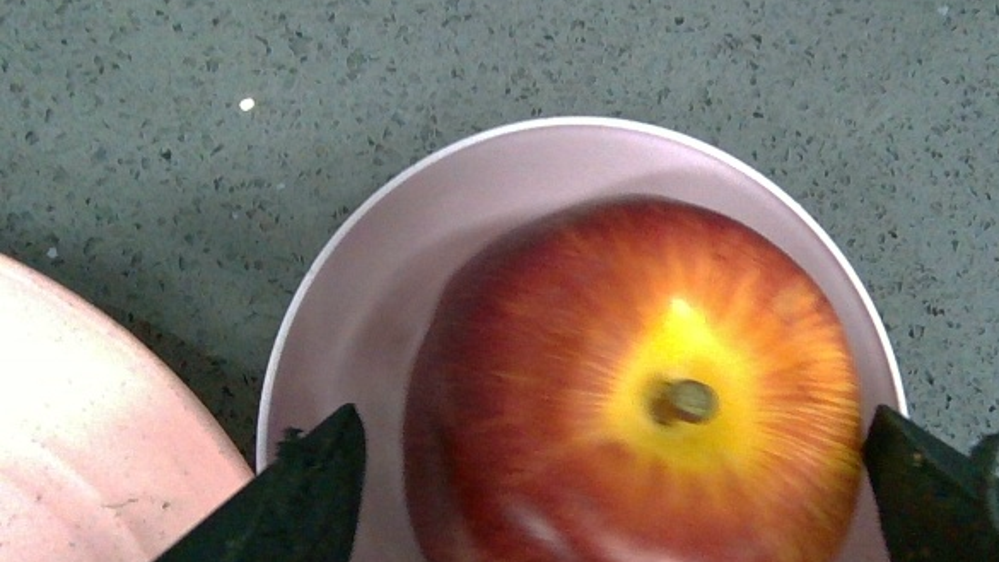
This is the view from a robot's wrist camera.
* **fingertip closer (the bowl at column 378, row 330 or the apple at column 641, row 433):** apple
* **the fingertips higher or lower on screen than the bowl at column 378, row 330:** lower
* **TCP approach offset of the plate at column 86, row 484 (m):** 0.019
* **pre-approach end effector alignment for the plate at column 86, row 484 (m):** left by 0.100, down by 0.030
